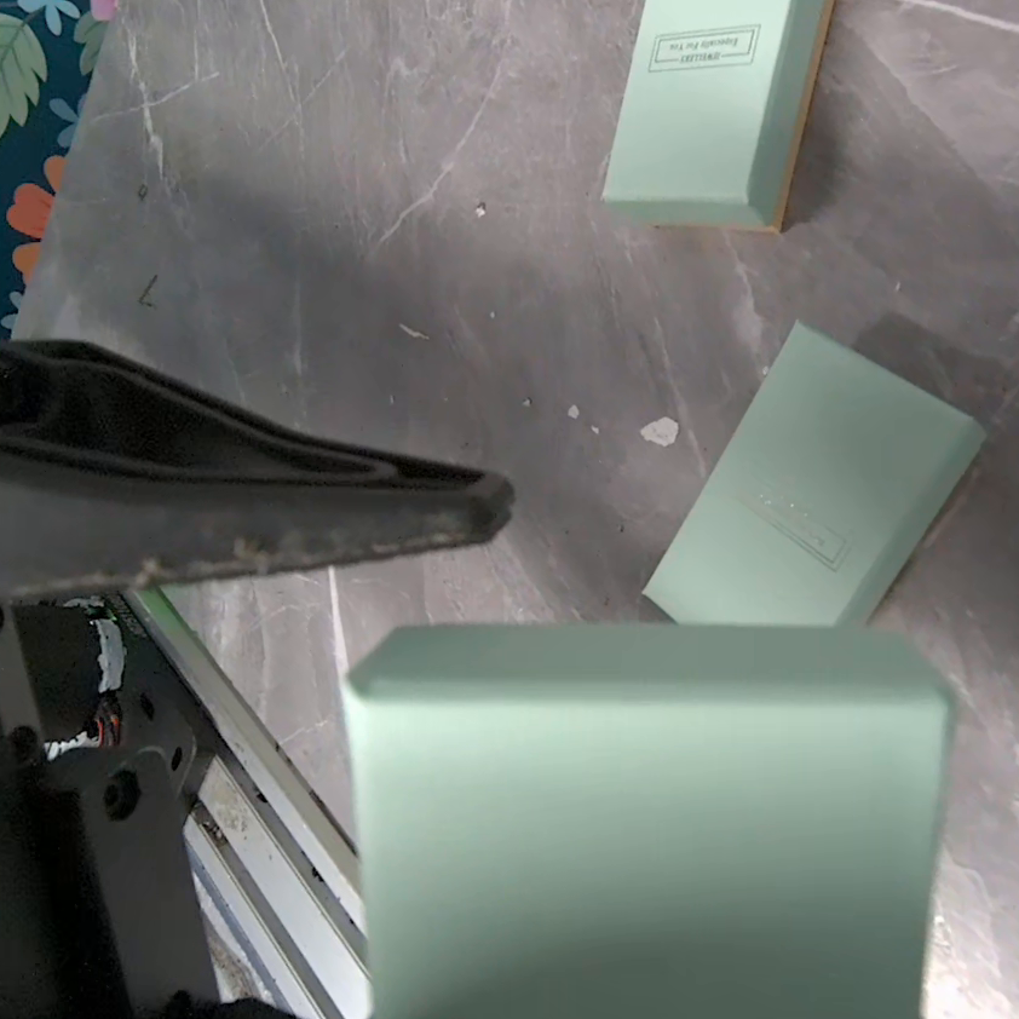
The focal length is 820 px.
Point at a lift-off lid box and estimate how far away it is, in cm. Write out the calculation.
Location: (649, 859)
Endpoints: (368, 965), (925, 965)
Apparent size = 925 - 368 = 557 px
Real size: about 5.0 cm
Depth = focal length * real size / apparent size = 820 * 5.0 / 557 = 7.4 cm
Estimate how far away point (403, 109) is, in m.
0.341
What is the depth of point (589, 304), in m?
0.279
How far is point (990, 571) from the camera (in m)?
0.205
